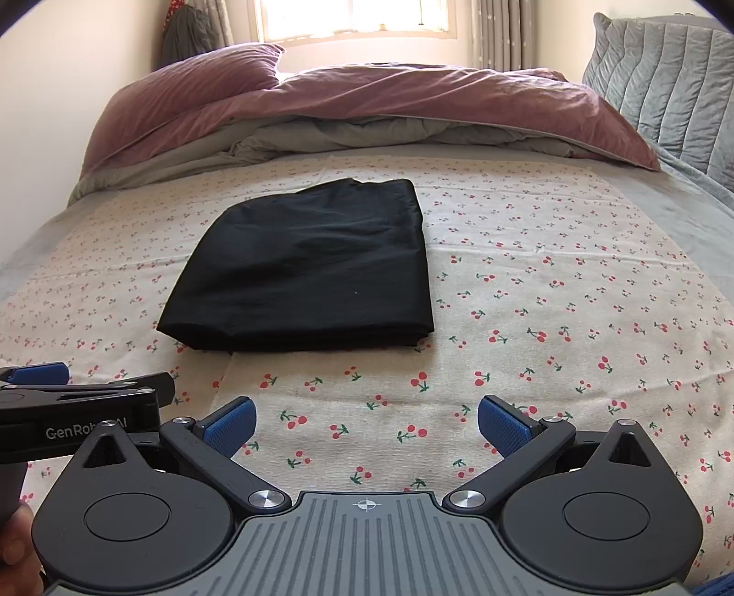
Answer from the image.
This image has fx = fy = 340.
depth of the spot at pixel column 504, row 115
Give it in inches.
24.4in.

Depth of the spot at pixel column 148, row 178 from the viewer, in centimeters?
Depth: 70.1cm.

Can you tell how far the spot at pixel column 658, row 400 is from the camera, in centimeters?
Estimated at 18.2cm.

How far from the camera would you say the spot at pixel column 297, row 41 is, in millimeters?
Looks like 1815mm.

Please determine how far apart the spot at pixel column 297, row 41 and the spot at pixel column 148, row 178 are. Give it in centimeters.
Just about 198.0cm.

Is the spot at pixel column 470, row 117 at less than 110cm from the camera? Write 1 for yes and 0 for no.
1

